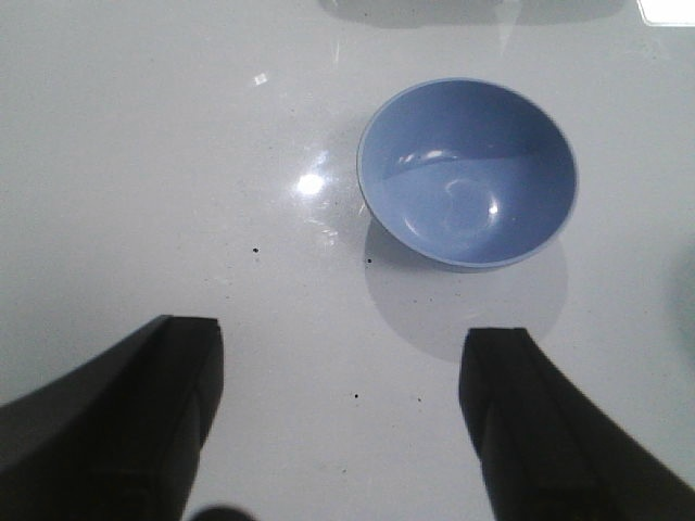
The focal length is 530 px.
I want the depth gap: how far behind point (64, 472) is point (453, 291)?
about 282 mm
Can you measure point (526, 305) to point (47, 157)?
about 355 mm
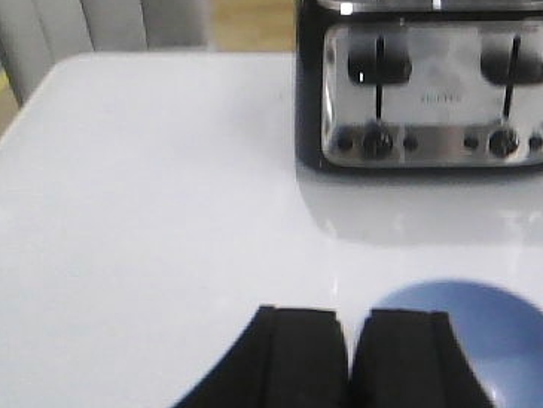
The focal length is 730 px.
Can you measure point (411, 183) to point (338, 206)?
about 77 mm
